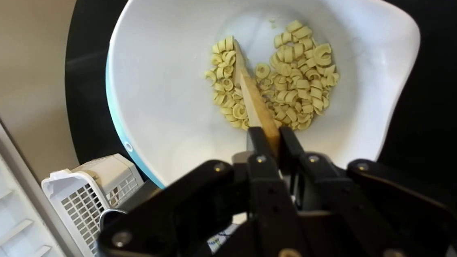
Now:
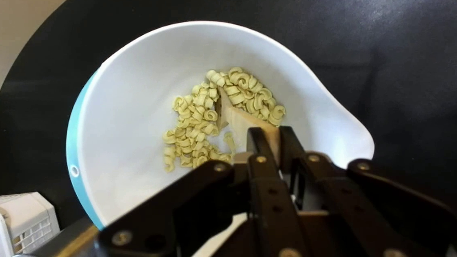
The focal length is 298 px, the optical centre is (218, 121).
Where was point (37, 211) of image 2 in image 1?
[121, 170]
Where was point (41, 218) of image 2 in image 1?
[125, 175]
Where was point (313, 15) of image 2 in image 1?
out of view
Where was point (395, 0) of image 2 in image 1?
out of view
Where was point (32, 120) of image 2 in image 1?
[96, 91]
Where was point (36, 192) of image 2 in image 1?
[117, 154]
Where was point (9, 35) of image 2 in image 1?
[63, 14]
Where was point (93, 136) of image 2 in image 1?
[135, 99]
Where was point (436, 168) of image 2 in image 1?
out of view
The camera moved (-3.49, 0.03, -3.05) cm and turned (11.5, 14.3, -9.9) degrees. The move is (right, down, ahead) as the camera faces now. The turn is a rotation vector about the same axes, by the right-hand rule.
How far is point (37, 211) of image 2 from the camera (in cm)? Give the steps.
Same point in image 1: (121, 170)
Lens distortion: small
With the camera's turn undone = (121, 170) rotated by (-11.5, -14.3, 9.9) degrees = (7, 217)
Disparity in x = 7 - 37 = -30 px
Pixels from centre = 7 - 218 = -211 px
Depth = (focal length × move right - pixels from centre × move ahead) / disparity = (298 × (-3.49) - (-211) × (-3.05)) / (-30) = (-1040.02 - 643.55) / (-30) = -1683.57 / (-30) = 56.1 cm
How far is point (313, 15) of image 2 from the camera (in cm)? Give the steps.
Same point in image 1: out of view, so can't triangulate
Depth by eye ≈ 40.2 cm
